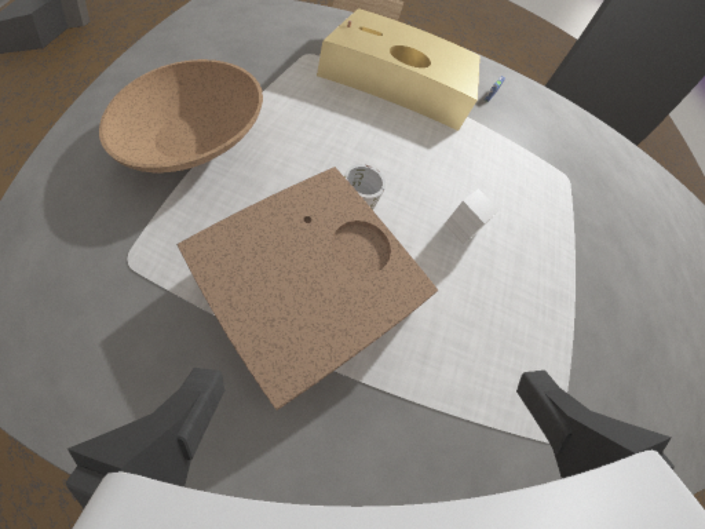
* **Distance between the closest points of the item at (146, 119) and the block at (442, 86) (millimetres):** 101
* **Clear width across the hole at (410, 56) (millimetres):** 53
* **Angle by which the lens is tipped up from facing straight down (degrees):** 28
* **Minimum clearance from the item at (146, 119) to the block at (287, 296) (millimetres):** 64
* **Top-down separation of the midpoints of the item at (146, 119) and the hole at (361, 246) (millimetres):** 216
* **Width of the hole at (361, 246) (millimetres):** 41
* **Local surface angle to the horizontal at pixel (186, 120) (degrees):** 2
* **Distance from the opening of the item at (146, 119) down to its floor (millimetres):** 41
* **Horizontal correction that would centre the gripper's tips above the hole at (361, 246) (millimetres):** 103
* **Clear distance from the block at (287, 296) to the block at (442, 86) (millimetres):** 180
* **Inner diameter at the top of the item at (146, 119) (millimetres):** 152
